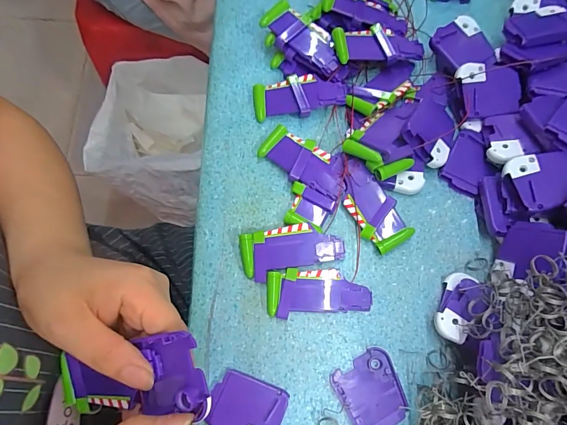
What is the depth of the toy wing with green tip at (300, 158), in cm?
34.5
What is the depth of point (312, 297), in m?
0.311
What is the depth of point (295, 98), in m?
0.354
